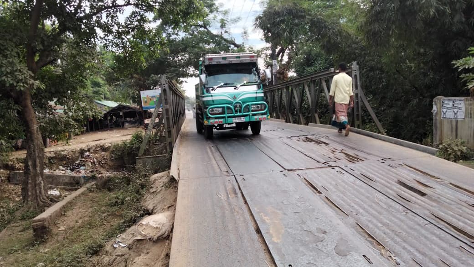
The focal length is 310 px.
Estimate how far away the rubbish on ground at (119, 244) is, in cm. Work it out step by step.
Edge pixels: (112, 245), (127, 244)
Actual size ≈ 20.0 cm
Size in pixels = √((127 - 112)² + (245 - 244)²) = 15 px
Distance from the camera = focal length × actual size / size in pixels = 310 × 20.0 / 15 = 413.3 cm
